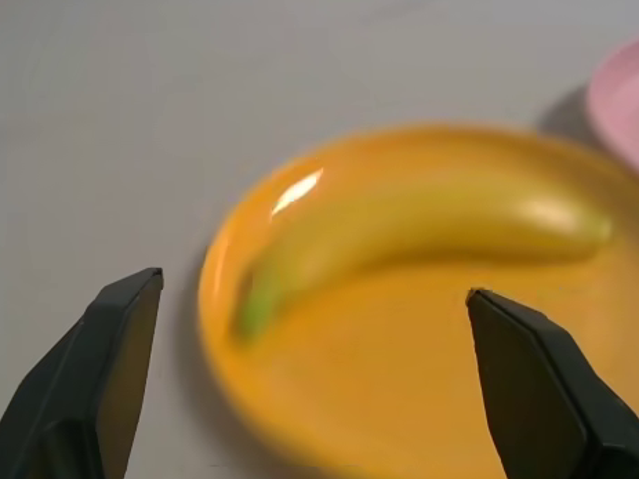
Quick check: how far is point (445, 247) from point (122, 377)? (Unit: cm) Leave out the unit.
19.4
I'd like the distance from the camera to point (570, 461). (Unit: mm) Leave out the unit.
84
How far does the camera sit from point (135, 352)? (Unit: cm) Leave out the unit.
10.1
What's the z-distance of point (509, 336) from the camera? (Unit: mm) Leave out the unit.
108
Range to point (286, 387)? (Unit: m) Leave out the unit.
0.223
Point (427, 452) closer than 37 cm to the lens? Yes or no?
Yes
